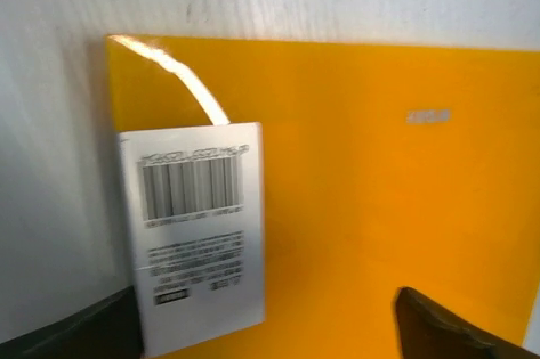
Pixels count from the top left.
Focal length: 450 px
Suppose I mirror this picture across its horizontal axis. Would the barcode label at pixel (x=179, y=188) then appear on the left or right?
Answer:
Left.
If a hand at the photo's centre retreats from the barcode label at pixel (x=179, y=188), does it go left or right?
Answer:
Right.
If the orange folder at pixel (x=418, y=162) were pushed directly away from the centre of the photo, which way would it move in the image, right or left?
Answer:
Right.
